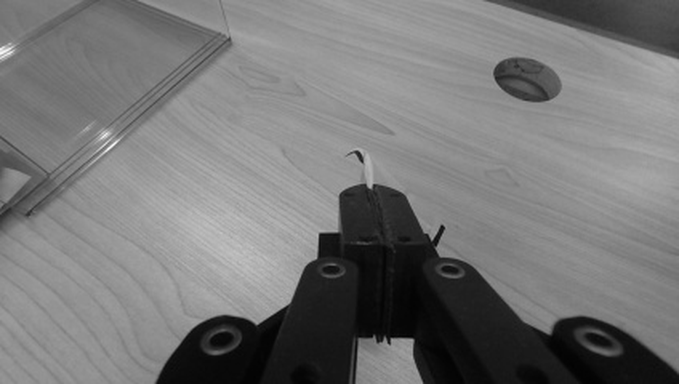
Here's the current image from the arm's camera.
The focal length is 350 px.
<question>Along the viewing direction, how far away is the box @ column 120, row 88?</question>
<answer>That's 25.9 centimetres.</answer>
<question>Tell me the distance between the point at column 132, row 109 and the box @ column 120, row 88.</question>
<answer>2.9 centimetres</answer>
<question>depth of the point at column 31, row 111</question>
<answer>Roughly 24.7 centimetres from the viewpoint.</answer>
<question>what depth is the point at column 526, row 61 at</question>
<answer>27.8 centimetres from the camera.</answer>
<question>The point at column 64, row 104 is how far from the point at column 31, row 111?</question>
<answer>Approximately 2.3 centimetres.</answer>
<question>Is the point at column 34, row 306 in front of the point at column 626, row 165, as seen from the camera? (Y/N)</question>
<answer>Y</answer>
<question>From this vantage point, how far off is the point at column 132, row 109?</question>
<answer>Maybe 24.4 centimetres.</answer>
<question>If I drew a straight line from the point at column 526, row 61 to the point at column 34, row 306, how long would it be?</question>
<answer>Approximately 36.1 centimetres.</answer>
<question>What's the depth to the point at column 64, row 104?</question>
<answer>It's about 25.0 centimetres away.</answer>
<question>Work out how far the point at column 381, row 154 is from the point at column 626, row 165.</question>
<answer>Around 15.7 centimetres, point to point.</answer>
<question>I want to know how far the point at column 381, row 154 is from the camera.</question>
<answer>About 22.7 centimetres from the camera.</answer>
